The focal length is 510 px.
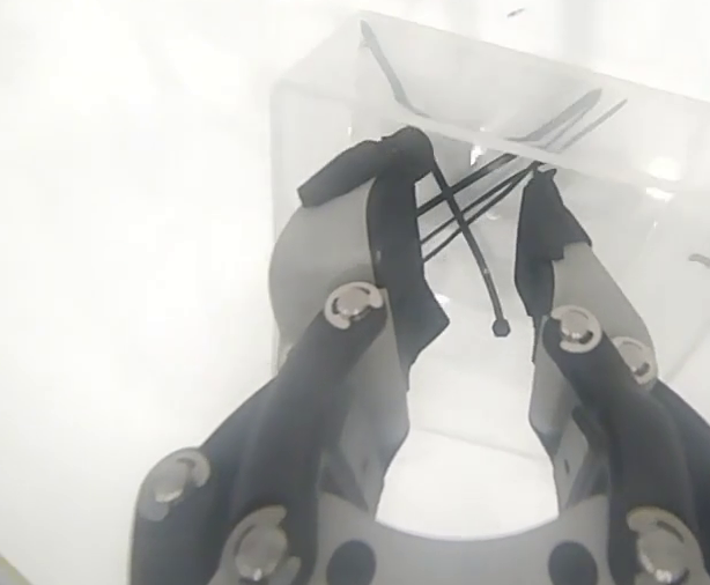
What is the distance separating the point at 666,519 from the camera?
60 mm

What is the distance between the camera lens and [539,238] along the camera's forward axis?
0.318 ft

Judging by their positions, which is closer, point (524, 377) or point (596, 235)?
point (596, 235)

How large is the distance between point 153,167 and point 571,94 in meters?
0.126

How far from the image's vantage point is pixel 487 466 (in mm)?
240

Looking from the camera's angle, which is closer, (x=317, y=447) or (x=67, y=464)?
(x=317, y=447)

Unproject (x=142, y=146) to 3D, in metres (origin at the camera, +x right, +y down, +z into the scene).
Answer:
(-0.060, -0.046, 0.165)

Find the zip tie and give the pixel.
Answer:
[467,246]

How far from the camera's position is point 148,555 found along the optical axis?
0.075m

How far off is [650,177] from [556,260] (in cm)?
5.4

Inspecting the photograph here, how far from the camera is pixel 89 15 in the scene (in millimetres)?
139

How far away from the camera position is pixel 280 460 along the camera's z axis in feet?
0.239

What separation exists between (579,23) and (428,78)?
0.126 feet

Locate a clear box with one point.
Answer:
(682,141)

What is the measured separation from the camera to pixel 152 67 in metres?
0.144

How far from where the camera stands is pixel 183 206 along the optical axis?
17.9cm

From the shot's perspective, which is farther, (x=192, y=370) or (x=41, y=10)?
(x=192, y=370)

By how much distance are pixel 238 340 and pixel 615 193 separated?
0.154m

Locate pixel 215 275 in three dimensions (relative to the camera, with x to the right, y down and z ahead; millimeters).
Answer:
(-46, -9, 199)
